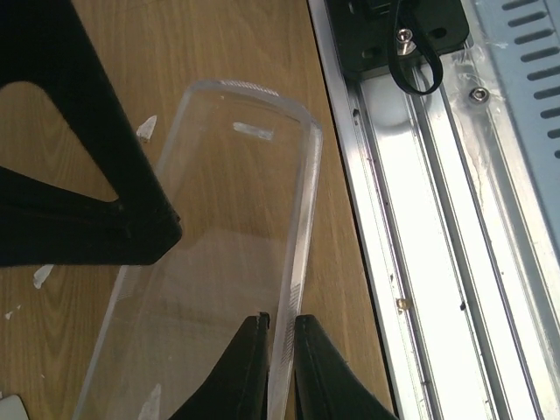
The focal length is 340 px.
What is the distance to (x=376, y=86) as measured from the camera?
0.199 meters

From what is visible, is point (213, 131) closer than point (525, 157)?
No

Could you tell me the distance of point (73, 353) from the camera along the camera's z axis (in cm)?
21.3

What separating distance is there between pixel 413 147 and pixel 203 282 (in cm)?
14.1

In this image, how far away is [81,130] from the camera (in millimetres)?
62

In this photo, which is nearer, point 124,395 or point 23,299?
point 124,395

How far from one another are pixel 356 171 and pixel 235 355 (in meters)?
0.144

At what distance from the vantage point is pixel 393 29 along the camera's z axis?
184mm

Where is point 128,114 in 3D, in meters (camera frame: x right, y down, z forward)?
(-0.104, -0.069, 0.236)

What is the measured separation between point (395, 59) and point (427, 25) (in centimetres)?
2.9

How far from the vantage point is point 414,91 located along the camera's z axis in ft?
0.595

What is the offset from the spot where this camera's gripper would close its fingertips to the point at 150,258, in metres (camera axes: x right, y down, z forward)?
(-0.038, -0.021, 0.005)

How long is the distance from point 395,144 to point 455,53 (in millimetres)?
61

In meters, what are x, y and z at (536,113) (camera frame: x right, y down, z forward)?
(0.133, -0.052, 0.175)

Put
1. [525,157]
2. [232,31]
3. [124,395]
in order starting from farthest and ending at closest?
[232,31], [124,395], [525,157]

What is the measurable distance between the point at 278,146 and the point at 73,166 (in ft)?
0.485

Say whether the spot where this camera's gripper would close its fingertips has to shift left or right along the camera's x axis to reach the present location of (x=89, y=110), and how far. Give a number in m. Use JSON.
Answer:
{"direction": "left", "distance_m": 0.034}

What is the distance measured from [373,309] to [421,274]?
0.031 meters

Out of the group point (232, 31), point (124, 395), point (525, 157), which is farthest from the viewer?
point (232, 31)

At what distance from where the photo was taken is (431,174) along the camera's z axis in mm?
183

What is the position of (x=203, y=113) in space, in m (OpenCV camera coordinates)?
(-0.048, -0.064, 0.220)

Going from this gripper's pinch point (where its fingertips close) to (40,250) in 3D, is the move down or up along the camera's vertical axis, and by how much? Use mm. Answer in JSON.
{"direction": "up", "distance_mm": 26}

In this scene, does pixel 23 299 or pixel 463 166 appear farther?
pixel 23 299

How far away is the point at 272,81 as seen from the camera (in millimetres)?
215

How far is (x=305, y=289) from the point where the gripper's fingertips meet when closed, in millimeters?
94

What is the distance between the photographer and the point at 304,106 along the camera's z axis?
20.2 cm

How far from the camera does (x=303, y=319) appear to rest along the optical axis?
88 millimetres
